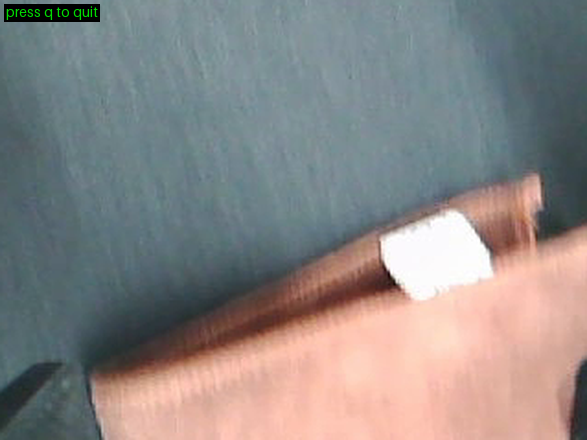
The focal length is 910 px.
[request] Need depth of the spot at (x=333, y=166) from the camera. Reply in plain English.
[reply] Somewhere near 27.2 centimetres.
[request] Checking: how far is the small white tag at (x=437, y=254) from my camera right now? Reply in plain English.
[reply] 28.6 centimetres or so.
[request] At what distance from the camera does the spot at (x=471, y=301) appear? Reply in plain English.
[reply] Close to 29.0 centimetres.
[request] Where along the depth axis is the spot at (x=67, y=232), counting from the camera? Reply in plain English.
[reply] 23.6 centimetres or so.
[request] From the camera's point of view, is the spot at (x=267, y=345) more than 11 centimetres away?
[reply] yep
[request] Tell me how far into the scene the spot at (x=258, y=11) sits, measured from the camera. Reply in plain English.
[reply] Depth: 26.6 centimetres.
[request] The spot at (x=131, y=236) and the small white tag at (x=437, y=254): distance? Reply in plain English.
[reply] Close to 9.9 centimetres.
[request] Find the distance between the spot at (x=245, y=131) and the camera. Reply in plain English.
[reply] Depth: 26.1 centimetres.
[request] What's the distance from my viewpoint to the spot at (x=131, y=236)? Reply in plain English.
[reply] Approximately 24.3 centimetres.
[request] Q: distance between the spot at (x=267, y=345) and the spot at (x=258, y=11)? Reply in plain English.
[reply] I get 9.7 centimetres.
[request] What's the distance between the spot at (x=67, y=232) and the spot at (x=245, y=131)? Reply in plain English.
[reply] 5.8 centimetres or so.
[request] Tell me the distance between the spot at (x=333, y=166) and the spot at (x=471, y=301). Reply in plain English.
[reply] Just about 6.4 centimetres.
